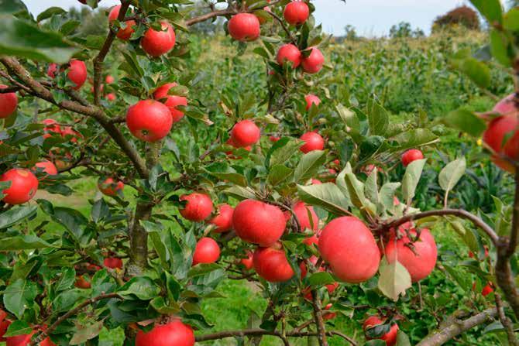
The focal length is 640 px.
Side to side, the width of the large red apple seen at column 349, row 249 is about 6.7 centimeters.
